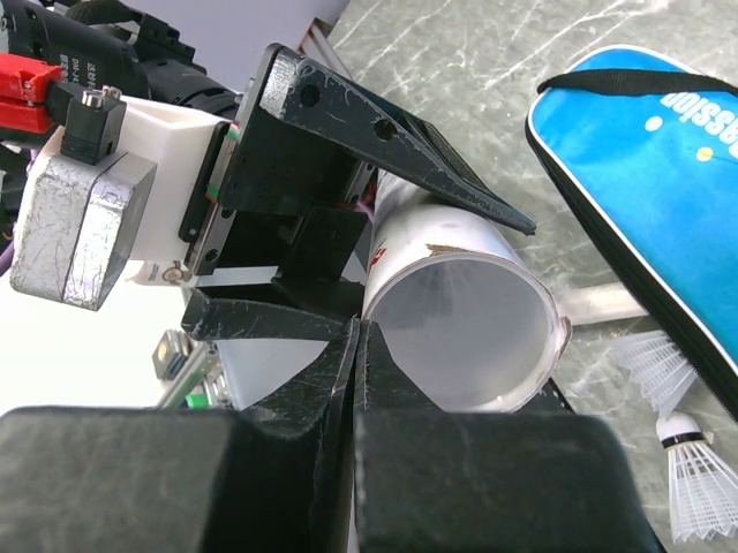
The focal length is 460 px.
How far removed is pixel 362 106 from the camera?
0.16 metres

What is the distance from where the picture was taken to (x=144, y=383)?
1.95 metres

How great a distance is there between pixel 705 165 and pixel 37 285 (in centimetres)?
34.5

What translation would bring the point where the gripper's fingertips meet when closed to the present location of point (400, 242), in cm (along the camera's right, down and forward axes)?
(1.3, -3.0, 1.2)

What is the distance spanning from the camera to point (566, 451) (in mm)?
31

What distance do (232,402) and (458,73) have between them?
0.62 m

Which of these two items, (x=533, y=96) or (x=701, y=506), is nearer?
(x=701, y=506)

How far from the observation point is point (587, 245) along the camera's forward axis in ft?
1.27

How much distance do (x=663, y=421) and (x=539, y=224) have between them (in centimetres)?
19.0

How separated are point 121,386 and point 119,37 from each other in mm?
2002

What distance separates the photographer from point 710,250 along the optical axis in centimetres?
27.4

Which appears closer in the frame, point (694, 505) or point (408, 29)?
point (694, 505)

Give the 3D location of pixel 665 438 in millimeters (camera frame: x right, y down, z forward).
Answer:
(200, 114, 311)

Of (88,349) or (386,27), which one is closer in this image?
(386,27)

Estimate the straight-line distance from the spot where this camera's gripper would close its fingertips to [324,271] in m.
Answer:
0.09

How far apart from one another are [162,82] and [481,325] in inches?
7.69

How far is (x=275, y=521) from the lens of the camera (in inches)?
1.84

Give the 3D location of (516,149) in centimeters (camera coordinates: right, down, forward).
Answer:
(13.6, -12.3, 44.3)

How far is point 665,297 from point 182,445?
1.068ft

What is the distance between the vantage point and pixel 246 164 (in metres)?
0.17

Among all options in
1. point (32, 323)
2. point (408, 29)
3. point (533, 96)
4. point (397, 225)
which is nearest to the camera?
point (397, 225)

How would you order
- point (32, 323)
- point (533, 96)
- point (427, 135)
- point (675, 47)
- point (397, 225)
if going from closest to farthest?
1. point (397, 225)
2. point (427, 135)
3. point (675, 47)
4. point (533, 96)
5. point (32, 323)

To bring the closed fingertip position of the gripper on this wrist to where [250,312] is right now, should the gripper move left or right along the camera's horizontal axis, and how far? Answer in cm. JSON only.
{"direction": "left", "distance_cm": 4.7}

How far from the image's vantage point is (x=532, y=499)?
2.9cm

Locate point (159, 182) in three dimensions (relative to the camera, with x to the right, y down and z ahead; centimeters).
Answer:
(-7.6, -3.2, 15.6)

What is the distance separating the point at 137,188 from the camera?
0.424 ft

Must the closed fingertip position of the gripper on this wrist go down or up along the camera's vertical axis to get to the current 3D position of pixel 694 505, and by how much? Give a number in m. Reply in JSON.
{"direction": "down", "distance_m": 0.126}
